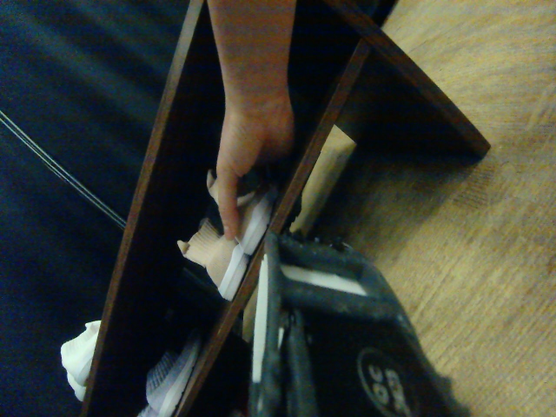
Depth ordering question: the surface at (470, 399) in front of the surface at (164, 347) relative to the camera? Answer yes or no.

Yes.

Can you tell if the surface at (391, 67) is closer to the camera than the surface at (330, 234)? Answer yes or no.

Yes.

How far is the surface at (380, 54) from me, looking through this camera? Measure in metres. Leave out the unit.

0.160

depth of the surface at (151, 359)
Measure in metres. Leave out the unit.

0.368

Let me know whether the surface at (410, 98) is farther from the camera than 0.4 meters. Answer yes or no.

No.

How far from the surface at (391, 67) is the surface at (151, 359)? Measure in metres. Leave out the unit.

0.450

